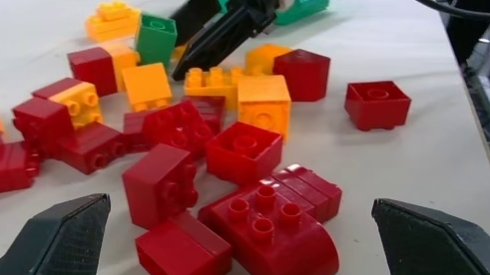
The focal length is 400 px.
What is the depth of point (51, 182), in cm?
23.7
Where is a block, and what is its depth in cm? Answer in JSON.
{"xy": [156, 38], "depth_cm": 31.6}
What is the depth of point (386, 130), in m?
0.262
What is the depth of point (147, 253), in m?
0.167
